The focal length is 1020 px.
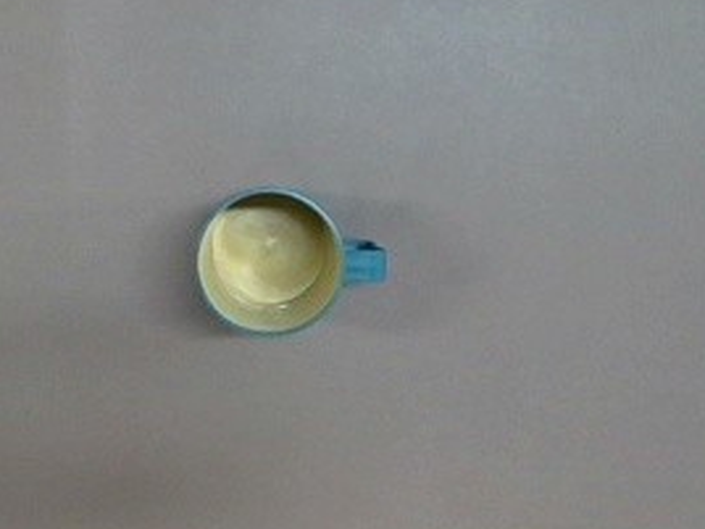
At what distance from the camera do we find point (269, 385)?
2.163 ft

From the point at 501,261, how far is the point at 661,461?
0.174m

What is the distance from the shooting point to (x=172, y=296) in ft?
2.128

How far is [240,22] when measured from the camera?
2.082 ft

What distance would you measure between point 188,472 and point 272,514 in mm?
63

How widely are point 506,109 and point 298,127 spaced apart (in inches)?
5.04

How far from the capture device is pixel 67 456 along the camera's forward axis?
65.4 cm

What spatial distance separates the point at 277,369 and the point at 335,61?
195mm

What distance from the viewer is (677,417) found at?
682 mm

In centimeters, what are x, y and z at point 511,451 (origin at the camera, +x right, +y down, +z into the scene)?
(10.4, 12.4, 67.6)

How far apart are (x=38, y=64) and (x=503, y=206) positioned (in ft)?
0.988

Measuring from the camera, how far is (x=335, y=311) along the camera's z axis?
658 millimetres

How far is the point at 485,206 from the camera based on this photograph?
2.158ft

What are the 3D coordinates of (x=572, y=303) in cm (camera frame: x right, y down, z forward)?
(13.9, 2.7, 66.9)

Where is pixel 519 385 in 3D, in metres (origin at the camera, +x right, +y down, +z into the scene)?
(0.108, 0.080, 0.672)

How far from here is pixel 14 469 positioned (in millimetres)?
652

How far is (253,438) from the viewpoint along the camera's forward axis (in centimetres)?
66.2

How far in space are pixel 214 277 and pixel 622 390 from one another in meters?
0.275
